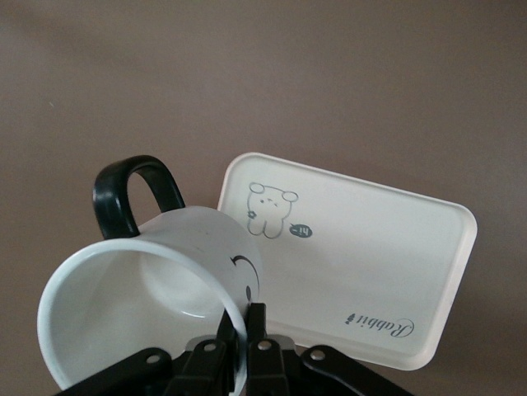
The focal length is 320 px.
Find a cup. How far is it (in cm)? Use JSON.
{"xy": [154, 285], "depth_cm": 21.5}
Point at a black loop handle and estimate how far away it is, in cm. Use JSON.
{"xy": [114, 214], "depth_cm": 13.2}
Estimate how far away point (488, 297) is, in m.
0.398
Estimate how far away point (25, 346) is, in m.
0.422
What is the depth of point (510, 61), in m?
0.361
